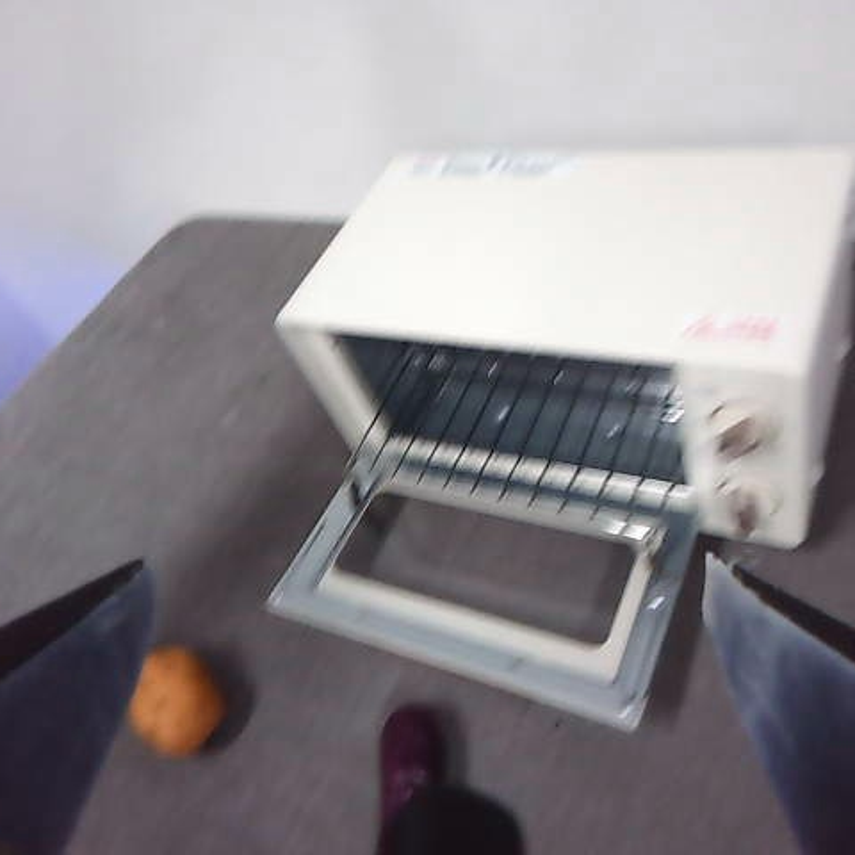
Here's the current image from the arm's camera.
### Measure the gap from the fingertips to the oven near (606, 250).
43.1 centimeters.

### Is the eggplant near (410, 745) less than 69 centimeters from the gripper's fingertips? (Y/N)
Y.

